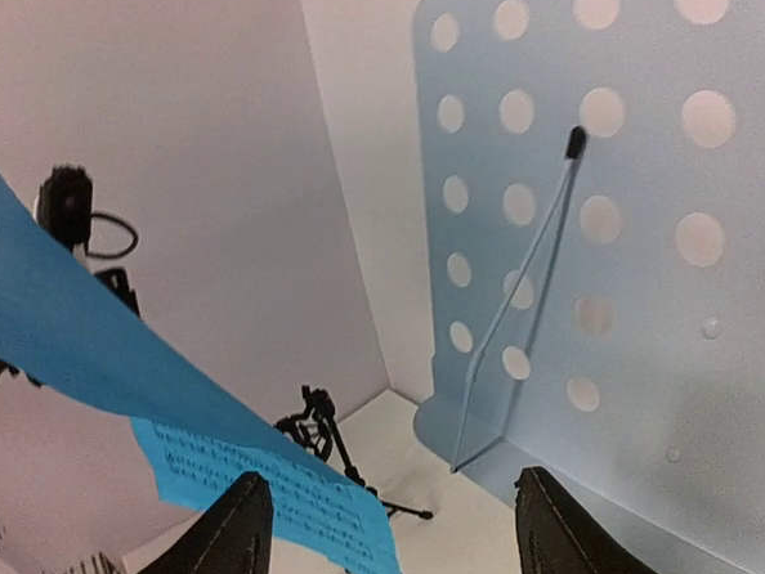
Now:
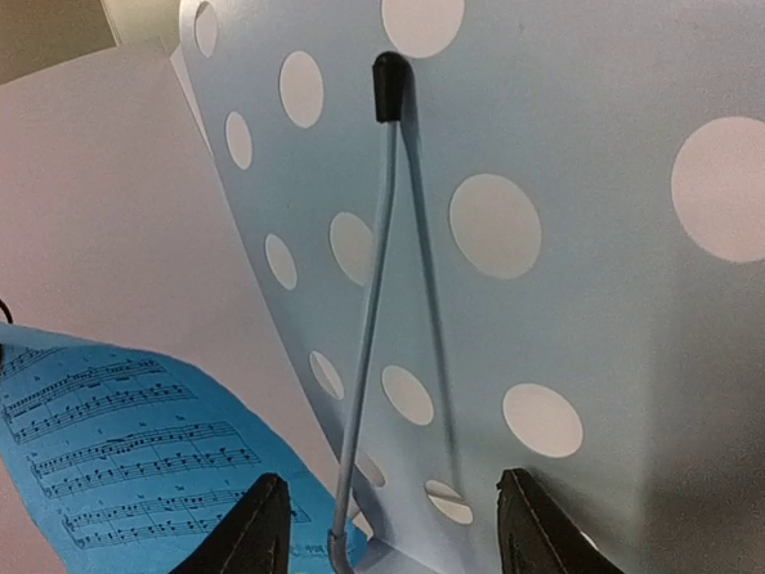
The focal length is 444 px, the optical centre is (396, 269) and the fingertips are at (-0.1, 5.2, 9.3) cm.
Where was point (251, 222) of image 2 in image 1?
[439, 164]
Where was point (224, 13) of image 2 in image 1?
[468, 34]
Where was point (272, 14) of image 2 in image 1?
[513, 59]
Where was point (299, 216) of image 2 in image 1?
[483, 175]
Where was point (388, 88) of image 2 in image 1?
[576, 144]
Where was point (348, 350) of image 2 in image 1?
[487, 262]
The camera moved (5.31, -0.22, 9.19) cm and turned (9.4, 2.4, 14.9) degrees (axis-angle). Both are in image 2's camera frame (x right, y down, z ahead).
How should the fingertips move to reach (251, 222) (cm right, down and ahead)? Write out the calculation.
In image 1: (439, 164)
Lens distortion: small
With the camera's turn undone = (439, 164) rotated by (-9.4, -2.4, -14.9) degrees = (401, 233)
Shift in x = 401 − 251 = 150 px
Pixels from centre = 401 − 396 = 5 px
Depth = (focal length × move right − pixels from centre × move ahead) ÷ shift = (444 × 5.31 − 5 × 9.19) ÷ 150 = (2357.64 − 45.95) ÷ 150 = 2311.69 ÷ 150 = 15.4 cm
Right of the camera ≈ -5.2 cm
Down from the camera ≈ -1.7 cm
Offset = (right, down, depth) − fingertips = (-5.2, -1.7, 15.4) − (-0.1, 5.2, 9.3) = (-5.1, -6.9, 6.1) cm
Would closing now pinch that exact spot? no
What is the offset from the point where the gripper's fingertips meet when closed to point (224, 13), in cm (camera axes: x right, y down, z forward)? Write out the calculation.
In image 1: (468, 34)
Lens distortion: too large to triangulate
Depth ≈ 11.1 cm
Right of the camera ≈ -5.2 cm
Down from the camera ≈ -7.7 cm
Offset = (right, down, depth) − fingertips = (-5.2, -7.7, 11.1) − (-0.1, 5.2, 9.3) = (-5.1, -12.9, 1.8) cm
Would closing now pinch that exact spot? no
